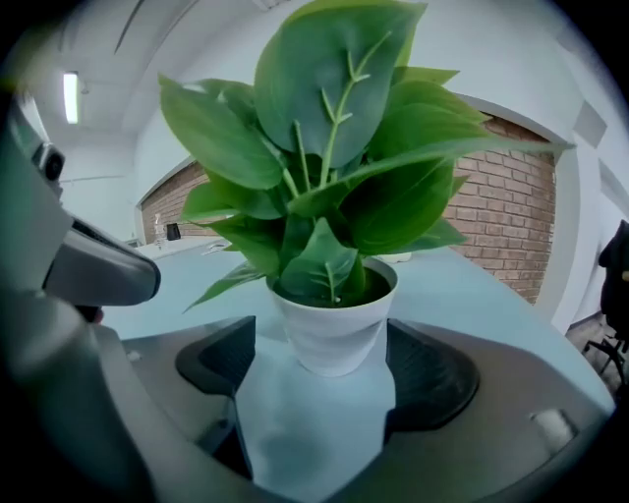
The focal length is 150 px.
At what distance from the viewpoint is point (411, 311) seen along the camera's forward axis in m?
0.183

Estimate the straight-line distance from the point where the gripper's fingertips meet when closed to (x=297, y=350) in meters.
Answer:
0.034

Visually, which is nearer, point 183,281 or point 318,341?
point 318,341

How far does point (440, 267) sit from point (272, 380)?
0.420 metres

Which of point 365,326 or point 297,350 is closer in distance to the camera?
point 365,326

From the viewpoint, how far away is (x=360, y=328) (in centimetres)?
8.3

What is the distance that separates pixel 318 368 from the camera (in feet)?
0.350

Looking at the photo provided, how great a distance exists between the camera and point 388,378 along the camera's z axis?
3.93 inches

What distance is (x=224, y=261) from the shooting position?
43.8 cm

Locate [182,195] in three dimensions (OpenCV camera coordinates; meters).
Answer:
(-1.363, -0.539, 1.157)

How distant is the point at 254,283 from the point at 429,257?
1.593 feet

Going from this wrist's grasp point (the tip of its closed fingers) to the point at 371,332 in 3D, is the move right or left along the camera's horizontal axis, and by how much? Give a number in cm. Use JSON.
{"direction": "right", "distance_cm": 4.5}

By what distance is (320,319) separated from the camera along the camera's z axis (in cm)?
7.9

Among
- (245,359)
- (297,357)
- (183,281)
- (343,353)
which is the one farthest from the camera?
(183,281)

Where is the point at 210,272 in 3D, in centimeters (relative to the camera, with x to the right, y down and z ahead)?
(-28.7, 6.4, 35.2)

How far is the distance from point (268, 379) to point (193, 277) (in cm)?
35.6

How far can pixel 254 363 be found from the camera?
0.397 feet

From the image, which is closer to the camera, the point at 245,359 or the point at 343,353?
the point at 245,359

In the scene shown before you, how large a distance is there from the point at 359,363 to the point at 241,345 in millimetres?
102

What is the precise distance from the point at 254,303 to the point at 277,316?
0.196 ft

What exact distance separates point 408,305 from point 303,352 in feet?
0.587

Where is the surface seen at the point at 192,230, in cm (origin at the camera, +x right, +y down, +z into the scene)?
(-122.5, -18.3, 120.7)

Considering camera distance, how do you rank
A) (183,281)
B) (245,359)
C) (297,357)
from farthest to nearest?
(183,281) → (297,357) → (245,359)

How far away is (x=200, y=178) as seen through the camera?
100.3 cm

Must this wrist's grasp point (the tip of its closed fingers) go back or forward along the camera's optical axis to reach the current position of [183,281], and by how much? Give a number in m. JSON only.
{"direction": "forward", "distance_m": 0.191}

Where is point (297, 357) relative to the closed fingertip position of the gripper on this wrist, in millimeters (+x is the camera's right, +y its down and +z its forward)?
(-12, 51, 17)

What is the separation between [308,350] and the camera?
99 mm
